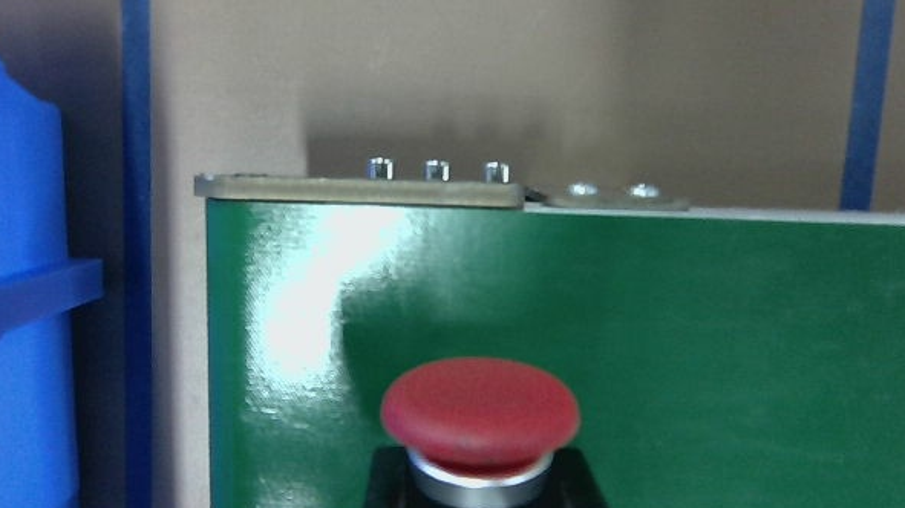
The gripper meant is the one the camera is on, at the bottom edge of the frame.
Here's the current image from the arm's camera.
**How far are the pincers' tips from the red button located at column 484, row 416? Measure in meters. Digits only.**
0.027

